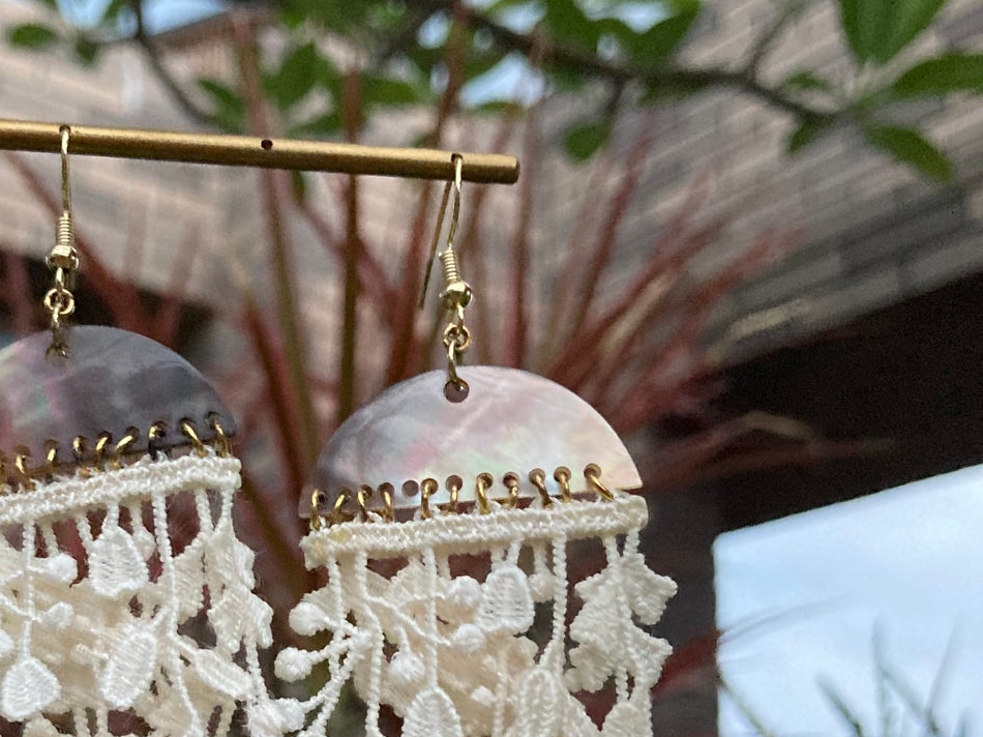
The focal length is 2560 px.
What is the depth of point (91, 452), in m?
0.241
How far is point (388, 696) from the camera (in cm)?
24.6
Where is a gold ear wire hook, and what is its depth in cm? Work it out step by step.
Location: (451, 281)
Edges: (453, 153), (455, 403)
Size in pixels = sqrt((455 - 453)**2 + (403 - 153)**2) = 250 px
Actual size ~ 2.4 cm
Depth = focal length * actual size / size in pixels = 2560 * 2.4 / 250 = 24.6 cm
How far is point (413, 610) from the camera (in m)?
0.244
